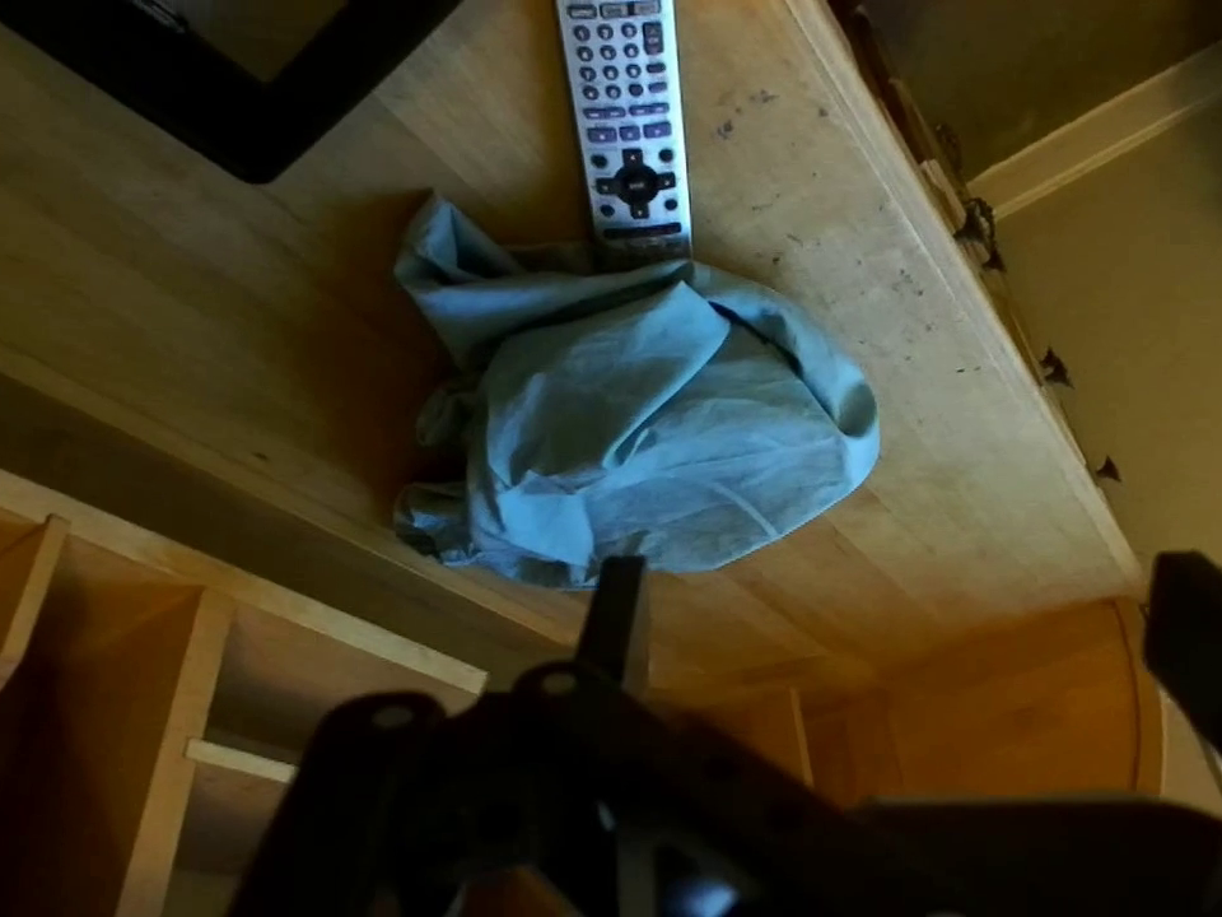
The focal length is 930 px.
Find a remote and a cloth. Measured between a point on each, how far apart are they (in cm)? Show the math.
Remote: at (634, 129), depth ≈ 44.0 cm
Cloth: at (671, 420), depth ≈ 48.0 cm
Gap in the image plane ≈ 13.6 cm
Depth gap = 48.0 - 44.0 = 4.0 cm
Distance = sqrt(gap in the image plane^2 + depth gap^2) = sqrt(13.6^2 + 4.0^2) = 14.2 cm
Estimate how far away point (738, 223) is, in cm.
52.2
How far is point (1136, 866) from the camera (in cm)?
8.6
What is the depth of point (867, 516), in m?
0.78
